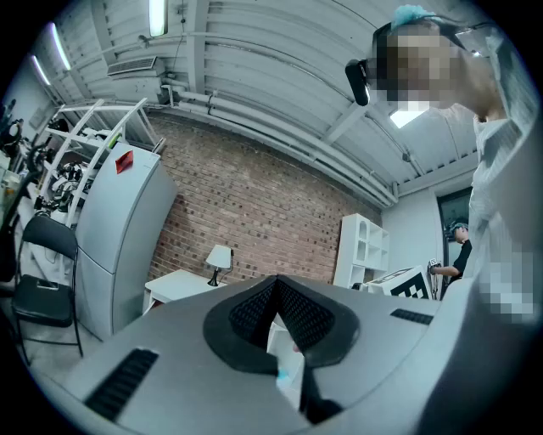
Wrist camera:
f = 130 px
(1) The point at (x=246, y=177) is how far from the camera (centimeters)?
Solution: The depth is 145.9cm.
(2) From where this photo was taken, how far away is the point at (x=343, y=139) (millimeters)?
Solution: Approximately 1577mm.
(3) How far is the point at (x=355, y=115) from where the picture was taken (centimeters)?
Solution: 102.3cm or so.
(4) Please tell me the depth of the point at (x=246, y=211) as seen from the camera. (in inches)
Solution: Looks like 54.2in.
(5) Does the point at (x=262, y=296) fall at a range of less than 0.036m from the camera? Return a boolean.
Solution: false
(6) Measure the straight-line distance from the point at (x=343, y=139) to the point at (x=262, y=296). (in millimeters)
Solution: Estimated: 2157mm.
